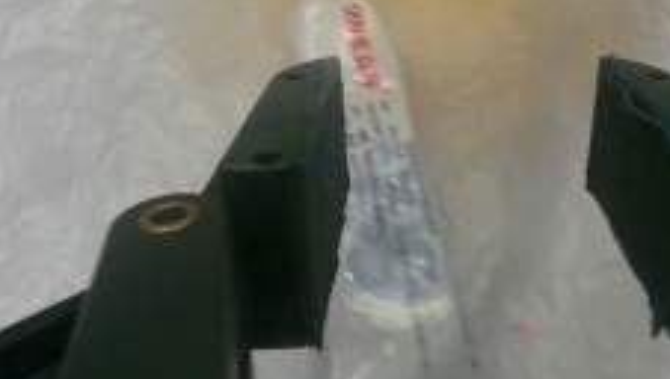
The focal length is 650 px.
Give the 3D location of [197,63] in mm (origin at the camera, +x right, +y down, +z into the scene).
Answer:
(-30, -29, 151)

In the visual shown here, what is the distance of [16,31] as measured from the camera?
6.14 inches

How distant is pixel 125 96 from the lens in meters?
0.147

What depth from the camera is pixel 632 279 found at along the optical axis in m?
0.125

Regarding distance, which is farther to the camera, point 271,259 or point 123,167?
point 123,167

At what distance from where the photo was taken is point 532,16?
0.527 ft

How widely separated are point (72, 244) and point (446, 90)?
3.29 inches

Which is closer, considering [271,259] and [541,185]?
[271,259]

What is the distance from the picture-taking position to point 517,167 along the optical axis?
0.138m

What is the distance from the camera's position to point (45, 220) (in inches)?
5.24

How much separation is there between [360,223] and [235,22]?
0.066m

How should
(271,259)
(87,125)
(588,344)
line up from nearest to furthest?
(271,259)
(588,344)
(87,125)

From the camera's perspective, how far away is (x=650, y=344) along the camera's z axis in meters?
0.119

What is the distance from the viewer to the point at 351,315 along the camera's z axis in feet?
0.375

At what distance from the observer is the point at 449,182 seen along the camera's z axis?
13.6cm

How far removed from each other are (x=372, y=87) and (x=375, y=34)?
0.048 feet

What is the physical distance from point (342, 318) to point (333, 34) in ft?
0.204

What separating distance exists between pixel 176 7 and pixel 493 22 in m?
0.078

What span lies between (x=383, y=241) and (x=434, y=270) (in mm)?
11

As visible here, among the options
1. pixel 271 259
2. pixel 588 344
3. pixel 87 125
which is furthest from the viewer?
pixel 87 125

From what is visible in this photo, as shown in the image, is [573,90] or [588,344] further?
[573,90]

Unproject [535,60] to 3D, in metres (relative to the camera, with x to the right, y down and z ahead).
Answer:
(0.050, -0.032, 0.153)

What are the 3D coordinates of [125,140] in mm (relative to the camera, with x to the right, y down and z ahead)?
(-42, -10, 141)
